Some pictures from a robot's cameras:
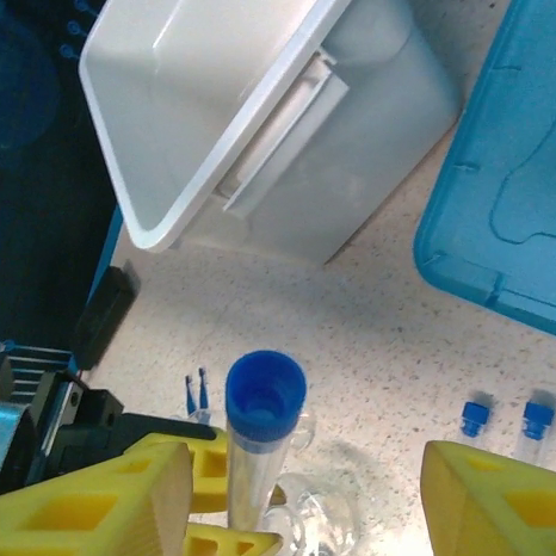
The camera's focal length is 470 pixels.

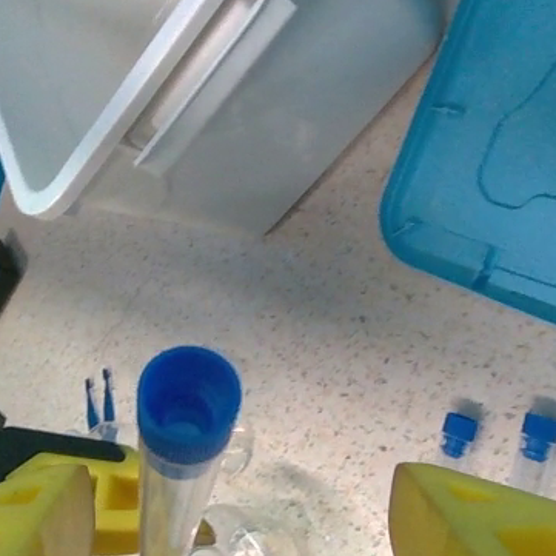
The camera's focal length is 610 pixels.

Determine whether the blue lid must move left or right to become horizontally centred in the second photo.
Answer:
Left
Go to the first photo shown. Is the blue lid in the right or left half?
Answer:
Right
